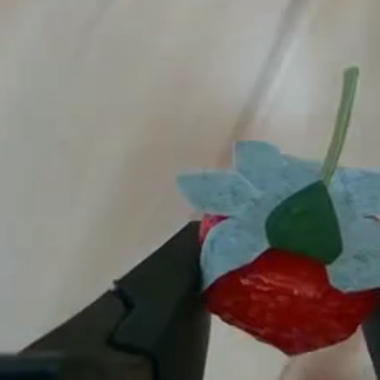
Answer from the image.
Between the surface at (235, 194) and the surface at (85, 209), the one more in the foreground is the surface at (235, 194).
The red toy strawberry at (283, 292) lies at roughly 7.8 cm from the camera.
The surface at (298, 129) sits 18.5 cm from the camera.
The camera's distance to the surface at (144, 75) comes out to 17.9 cm.
